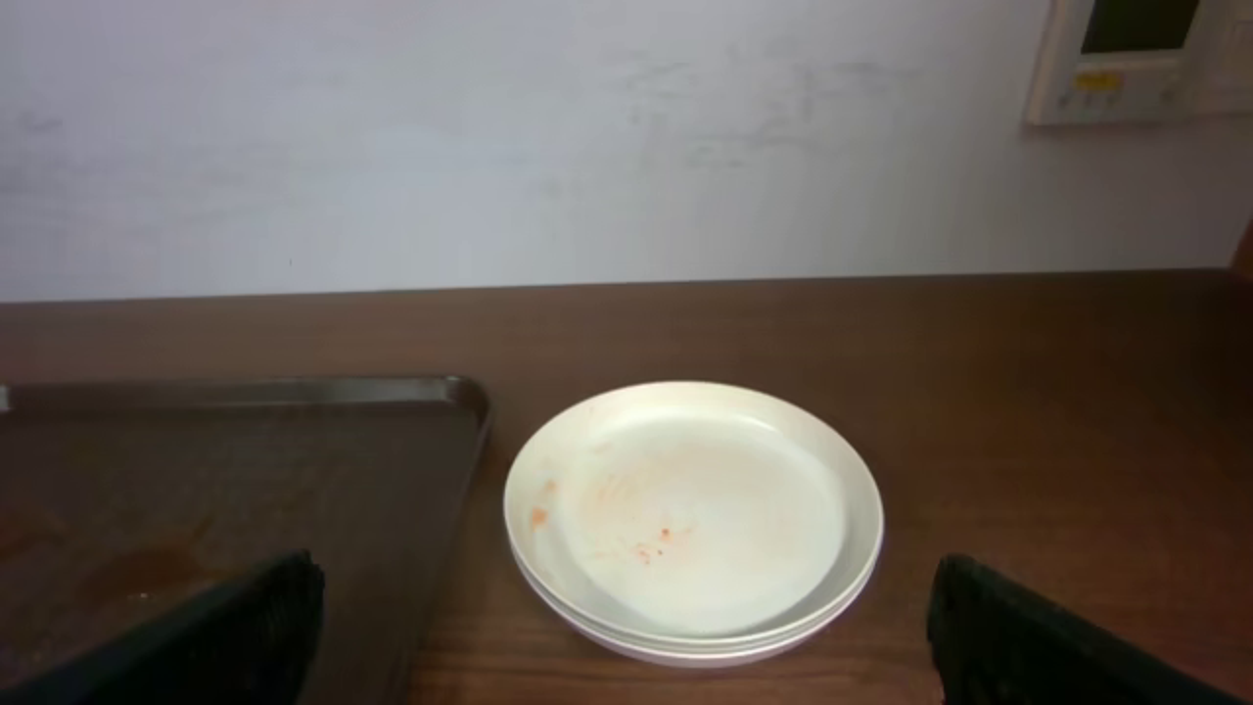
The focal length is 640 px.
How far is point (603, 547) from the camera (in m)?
0.317
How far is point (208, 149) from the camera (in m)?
0.580
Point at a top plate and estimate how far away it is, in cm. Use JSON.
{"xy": [690, 514], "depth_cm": 33.4}
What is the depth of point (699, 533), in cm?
32.3
